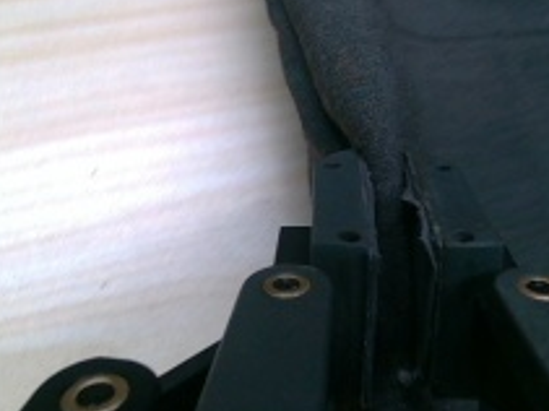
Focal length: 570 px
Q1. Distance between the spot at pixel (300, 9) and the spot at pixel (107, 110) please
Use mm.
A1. Estimated: 60 mm.

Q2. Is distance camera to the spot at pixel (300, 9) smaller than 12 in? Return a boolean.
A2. True

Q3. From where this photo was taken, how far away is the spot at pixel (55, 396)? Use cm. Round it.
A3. It's about 6 cm away.

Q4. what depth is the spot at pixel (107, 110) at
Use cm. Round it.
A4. The depth is 16 cm.

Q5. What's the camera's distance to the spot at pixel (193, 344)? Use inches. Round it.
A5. About 5 in from the camera.

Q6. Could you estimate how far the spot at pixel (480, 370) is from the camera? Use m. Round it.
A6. The camera is 0.08 m from the spot at pixel (480, 370).

